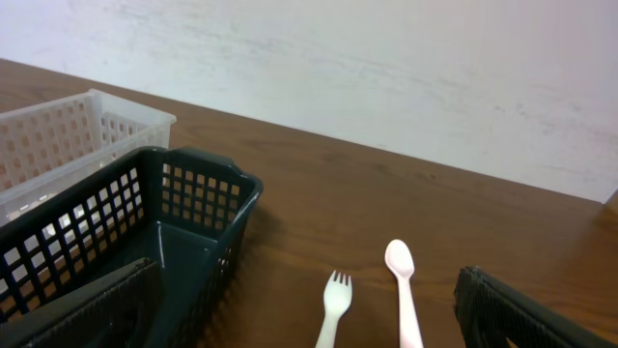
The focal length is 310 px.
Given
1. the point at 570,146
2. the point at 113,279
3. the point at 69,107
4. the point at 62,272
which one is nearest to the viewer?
the point at 113,279

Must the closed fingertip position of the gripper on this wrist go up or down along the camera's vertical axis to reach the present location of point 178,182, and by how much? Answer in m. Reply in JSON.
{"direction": "up", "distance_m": 0.025}

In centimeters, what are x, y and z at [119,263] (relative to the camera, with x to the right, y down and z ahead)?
(-17.0, 8.2, 28.2)

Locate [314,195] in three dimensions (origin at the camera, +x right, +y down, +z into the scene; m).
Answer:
(0.011, 0.032, 0.440)

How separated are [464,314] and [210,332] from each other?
0.218m

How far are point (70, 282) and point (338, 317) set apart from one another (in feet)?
0.730

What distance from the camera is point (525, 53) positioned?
0.491 m

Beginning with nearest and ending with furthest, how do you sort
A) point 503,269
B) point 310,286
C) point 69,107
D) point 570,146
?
point 310,286 < point 69,107 < point 503,269 < point 570,146

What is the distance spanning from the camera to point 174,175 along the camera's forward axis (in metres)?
0.319

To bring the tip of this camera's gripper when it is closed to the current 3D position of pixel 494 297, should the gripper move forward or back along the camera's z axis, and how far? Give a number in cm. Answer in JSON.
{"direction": "back", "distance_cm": 1.9}

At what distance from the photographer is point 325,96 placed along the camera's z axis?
56.9 centimetres

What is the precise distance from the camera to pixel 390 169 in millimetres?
554

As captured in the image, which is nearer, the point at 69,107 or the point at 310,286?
the point at 310,286

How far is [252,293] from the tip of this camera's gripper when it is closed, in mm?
213

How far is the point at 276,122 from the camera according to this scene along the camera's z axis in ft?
2.007

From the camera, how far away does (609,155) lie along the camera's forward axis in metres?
0.557

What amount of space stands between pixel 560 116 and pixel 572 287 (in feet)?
0.998

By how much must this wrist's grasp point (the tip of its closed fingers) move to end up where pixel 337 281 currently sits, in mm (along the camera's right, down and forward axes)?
(32, 75, 219)

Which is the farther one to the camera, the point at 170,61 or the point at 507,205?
the point at 170,61

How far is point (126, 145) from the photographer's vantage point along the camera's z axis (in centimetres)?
30.9

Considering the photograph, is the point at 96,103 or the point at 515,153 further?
the point at 515,153

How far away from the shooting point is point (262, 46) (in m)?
0.539

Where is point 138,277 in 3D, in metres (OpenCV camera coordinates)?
(-0.045, 0.029, 0.084)

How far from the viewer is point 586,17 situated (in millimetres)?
457

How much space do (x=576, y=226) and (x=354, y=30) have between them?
487 millimetres

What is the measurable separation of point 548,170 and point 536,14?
0.289m

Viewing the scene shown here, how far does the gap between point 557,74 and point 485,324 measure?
588 millimetres
